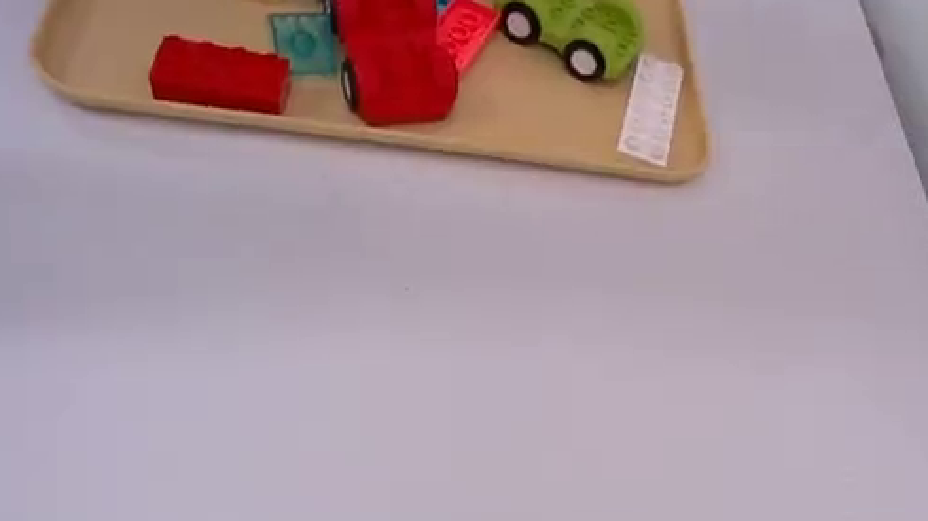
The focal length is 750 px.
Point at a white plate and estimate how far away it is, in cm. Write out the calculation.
Pixel: (652, 110)
Endpoints: (628, 104), (674, 114)
Size in pixels = √((674 − 628)² + (114 − 104)²) = 47 px
True size ≈ 3.1 cm
Distance = focal length × true size / size in pixels = 750 × 3.1 / 47 = 49.5 cm
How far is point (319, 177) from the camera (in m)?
0.398
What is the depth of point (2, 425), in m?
0.299
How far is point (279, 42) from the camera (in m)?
0.421
